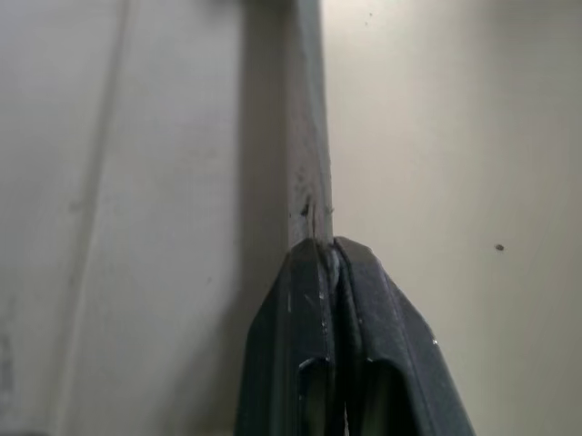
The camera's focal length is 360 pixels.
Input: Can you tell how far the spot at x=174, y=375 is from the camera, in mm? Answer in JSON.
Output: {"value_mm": 88}
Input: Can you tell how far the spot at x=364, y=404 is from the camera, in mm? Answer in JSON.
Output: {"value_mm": 60}
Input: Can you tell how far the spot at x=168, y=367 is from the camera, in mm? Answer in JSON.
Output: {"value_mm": 89}
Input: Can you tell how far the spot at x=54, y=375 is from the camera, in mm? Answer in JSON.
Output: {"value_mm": 87}
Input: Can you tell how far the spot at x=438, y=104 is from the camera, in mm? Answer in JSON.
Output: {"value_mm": 142}
